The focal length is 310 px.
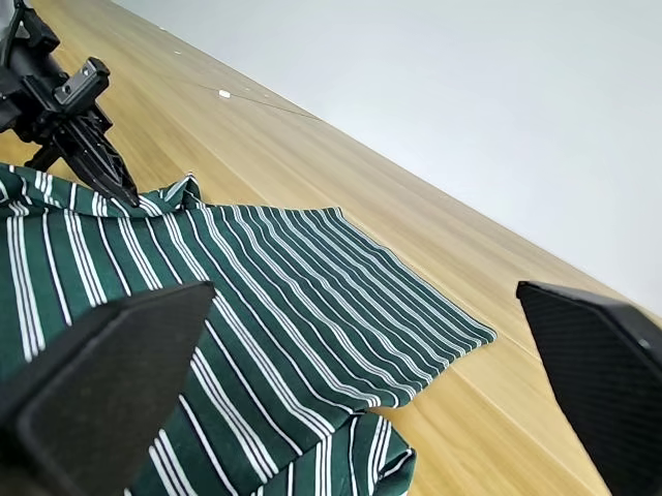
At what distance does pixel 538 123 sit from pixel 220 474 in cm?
73.6

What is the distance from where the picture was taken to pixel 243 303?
9.89 inches

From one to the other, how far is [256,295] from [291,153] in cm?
40.4

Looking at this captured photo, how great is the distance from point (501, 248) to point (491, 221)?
11.9 cm

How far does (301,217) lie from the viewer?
400 mm

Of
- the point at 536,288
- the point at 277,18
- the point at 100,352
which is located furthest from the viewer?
the point at 277,18

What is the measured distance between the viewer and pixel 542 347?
90 millimetres

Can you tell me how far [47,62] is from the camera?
247mm

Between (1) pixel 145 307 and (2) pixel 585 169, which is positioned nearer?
(1) pixel 145 307

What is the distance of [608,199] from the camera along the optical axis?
0.568 metres

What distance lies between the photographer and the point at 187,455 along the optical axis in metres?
0.160

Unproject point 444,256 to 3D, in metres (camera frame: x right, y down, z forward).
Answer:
(0.160, -0.013, 0.473)

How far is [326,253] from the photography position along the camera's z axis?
0.357 m

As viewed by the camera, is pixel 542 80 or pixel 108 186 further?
pixel 542 80

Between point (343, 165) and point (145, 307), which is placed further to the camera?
point (343, 165)

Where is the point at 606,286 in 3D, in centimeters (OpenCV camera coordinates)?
(50.9, 4.0, 59.4)

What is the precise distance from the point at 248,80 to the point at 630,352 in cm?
109.5

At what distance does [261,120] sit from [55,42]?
0.461 m

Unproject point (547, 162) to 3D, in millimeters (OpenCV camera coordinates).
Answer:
(407, -200, 611)

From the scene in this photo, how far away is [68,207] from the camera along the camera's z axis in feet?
0.829

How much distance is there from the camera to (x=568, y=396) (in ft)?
0.257

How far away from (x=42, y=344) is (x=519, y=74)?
2.579 feet

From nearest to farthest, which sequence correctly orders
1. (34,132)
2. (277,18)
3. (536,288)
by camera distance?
(536,288), (34,132), (277,18)
